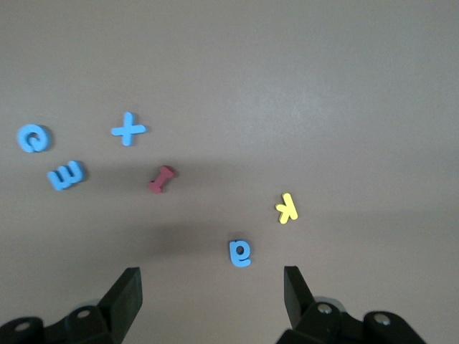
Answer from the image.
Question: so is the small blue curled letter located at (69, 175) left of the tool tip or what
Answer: Yes

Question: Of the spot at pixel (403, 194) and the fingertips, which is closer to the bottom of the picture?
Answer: The fingertips are nearer the bottom of the picture than the spot at pixel (403, 194).

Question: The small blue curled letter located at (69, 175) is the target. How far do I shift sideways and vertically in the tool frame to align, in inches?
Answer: The gripper should go 6.8 inches left and 1.5 inches up.

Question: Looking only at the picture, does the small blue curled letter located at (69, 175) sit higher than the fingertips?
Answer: Yes.

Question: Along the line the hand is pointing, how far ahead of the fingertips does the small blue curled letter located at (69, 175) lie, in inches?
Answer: Estimated 6.3 inches.

